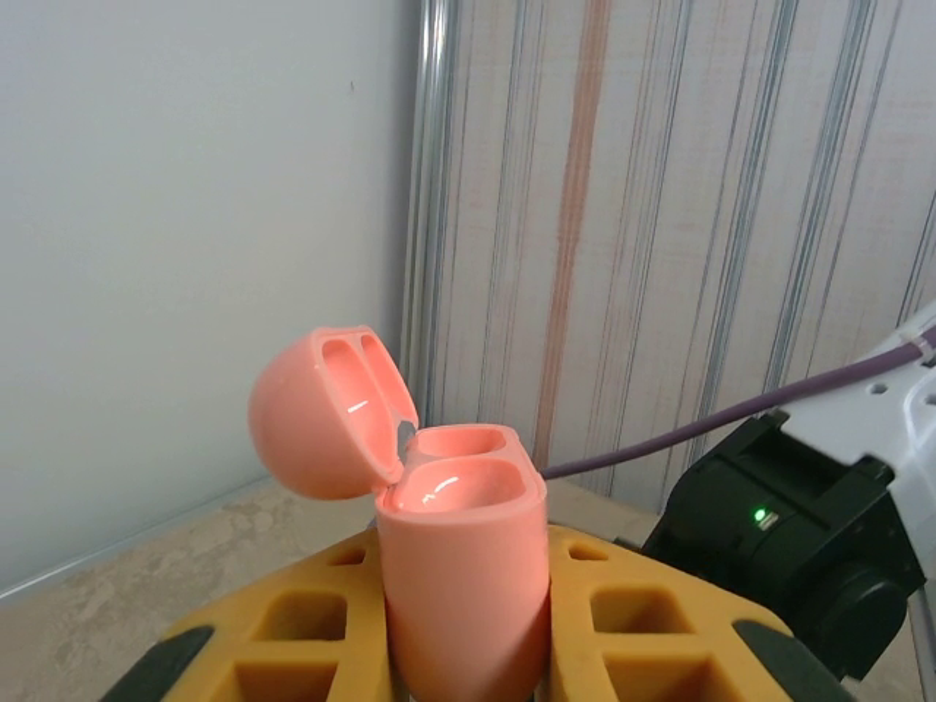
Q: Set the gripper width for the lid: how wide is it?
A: 20 millimetres
